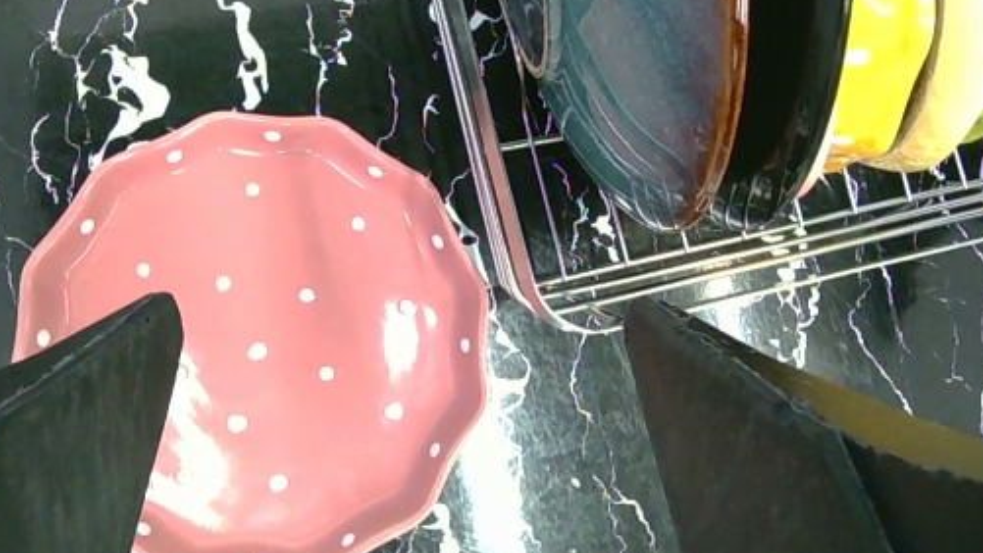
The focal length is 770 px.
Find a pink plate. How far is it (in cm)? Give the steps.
Position in the image: (322, 279)
Edges: (145, 144), (387, 538)
Size in pixels = sqrt((387 - 145)^2 + (538 - 144)^2) = 462 px
Real size ≈ 19.4 cm
Depth = focal length * real size / size in pixels = 770 * 19.4 / 462 = 32.3 cm
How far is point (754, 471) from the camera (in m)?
0.10
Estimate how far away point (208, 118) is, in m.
0.33
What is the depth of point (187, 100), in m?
0.35
